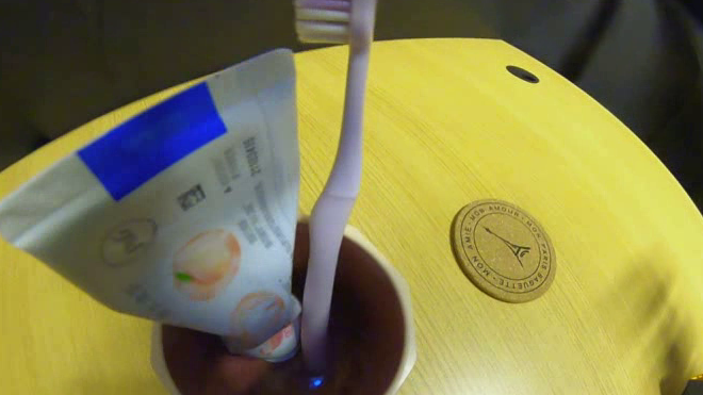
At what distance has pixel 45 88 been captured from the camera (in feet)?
0.700

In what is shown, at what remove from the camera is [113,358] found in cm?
15.4

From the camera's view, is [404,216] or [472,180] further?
[472,180]

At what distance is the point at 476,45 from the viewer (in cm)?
52.2

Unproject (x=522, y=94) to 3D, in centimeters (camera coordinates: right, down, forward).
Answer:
(24.5, -17.9, 42.4)

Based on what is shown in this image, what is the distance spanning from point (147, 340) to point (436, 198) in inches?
9.50

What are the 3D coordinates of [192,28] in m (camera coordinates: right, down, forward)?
(-0.139, -0.201, 0.273)

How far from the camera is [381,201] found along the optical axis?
26.0cm

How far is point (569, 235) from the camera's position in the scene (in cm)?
26.9

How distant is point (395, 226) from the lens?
247 mm

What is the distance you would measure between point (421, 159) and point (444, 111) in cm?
9.8

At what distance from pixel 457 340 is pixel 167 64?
14.99 inches

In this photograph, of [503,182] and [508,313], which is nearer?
[508,313]

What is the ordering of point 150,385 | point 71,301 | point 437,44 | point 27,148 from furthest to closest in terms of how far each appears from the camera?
1. point 437,44
2. point 27,148
3. point 71,301
4. point 150,385

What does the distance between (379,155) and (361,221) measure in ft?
0.256

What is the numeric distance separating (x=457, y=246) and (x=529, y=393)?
0.433ft

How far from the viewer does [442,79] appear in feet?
1.315

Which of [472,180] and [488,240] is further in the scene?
[472,180]

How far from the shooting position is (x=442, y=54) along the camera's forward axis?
45.6 centimetres

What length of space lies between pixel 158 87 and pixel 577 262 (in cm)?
45.5

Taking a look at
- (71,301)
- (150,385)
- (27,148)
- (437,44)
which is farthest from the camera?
(437,44)

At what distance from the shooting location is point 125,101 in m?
0.302

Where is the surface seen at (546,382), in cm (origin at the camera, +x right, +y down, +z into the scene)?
(15.0, 13.4, 18.2)
